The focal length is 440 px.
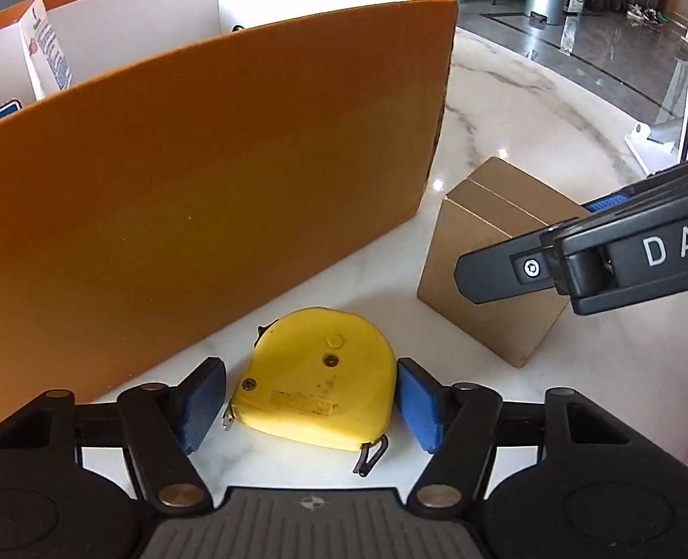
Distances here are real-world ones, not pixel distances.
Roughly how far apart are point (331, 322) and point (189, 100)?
83mm

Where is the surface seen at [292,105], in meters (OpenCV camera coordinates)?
(-0.015, -0.053, 0.126)

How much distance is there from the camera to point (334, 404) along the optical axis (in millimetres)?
129

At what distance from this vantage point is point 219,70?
101 millimetres

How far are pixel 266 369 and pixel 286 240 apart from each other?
5.6 cm

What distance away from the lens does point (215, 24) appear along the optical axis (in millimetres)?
285

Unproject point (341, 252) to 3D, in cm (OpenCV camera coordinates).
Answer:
(-0.1, -1.3, 20.4)

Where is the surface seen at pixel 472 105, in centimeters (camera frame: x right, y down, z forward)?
(11.2, -14.7, 34.2)

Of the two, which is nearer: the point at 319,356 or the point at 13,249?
the point at 13,249

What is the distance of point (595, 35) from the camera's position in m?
2.155

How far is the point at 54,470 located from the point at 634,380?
0.732ft

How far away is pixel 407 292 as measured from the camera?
7.87 inches

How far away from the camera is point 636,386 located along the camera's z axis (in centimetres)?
17.1

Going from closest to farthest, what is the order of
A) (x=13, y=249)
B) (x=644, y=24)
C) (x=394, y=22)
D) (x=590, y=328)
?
(x=13, y=249) → (x=394, y=22) → (x=590, y=328) → (x=644, y=24)

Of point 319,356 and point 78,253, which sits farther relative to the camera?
point 319,356

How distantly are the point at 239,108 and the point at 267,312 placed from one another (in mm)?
97

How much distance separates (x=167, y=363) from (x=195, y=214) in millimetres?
72

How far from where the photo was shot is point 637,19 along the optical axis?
3120mm

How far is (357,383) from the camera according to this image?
0.133 metres

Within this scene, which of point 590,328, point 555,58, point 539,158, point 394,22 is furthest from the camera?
point 555,58

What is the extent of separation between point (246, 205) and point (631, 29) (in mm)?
4076

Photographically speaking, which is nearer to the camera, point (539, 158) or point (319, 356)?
point (319, 356)

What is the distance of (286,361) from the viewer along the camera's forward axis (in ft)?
0.449
